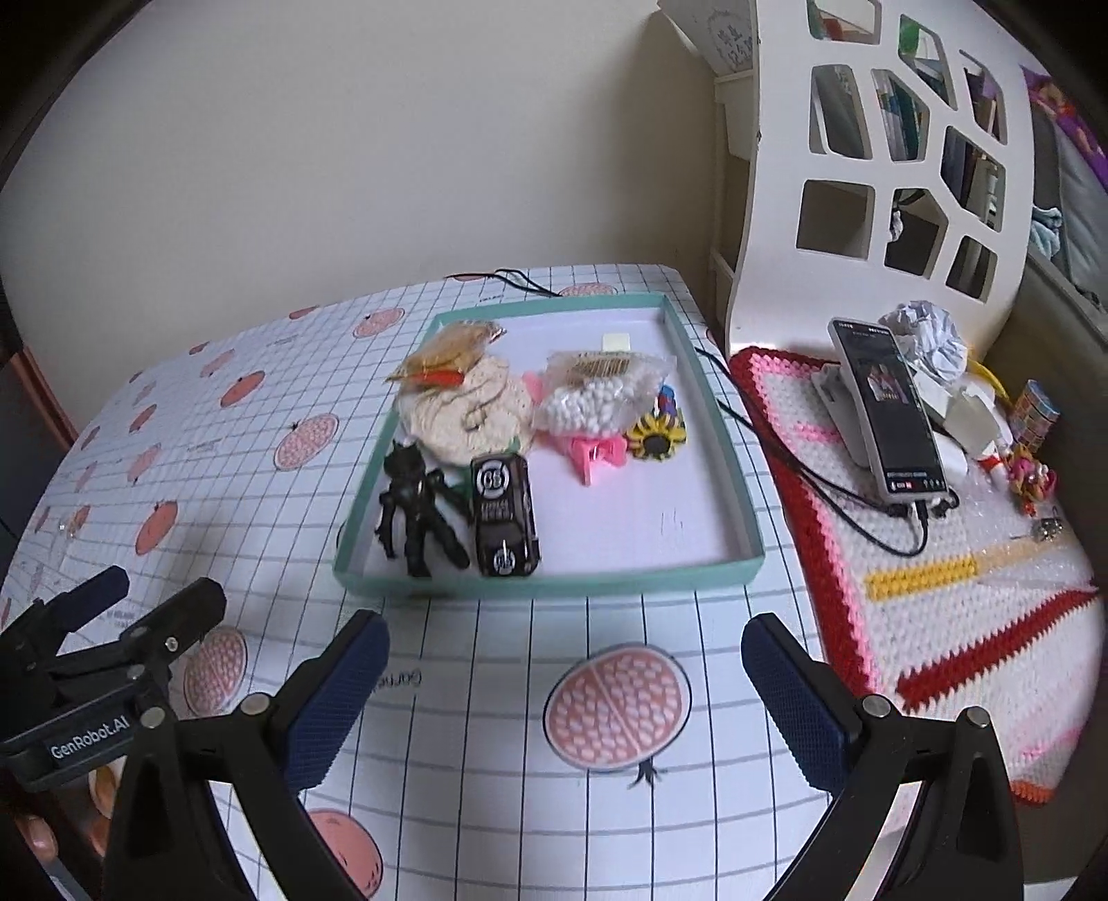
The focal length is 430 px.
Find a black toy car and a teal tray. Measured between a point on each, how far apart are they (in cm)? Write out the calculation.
Black toy car: pixel (504, 517), depth ≈ 21.7 cm
Teal tray: pixel (721, 444), depth ≈ 26.2 cm
Gap across the image ≈ 14.0 cm
Depth gap = 26.2 - 21.7 = 4.5 cm
Straight-line distance = √(gap across the image² + depth gap²) = √(14.0² + 4.5²) = 14.7 cm
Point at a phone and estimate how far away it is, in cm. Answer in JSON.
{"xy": [890, 409], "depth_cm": 25.6}
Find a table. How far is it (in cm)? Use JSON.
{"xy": [485, 666], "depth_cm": 20.1}
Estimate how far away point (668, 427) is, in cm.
25.4
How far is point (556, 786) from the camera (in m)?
0.160
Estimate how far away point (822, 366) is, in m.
0.346
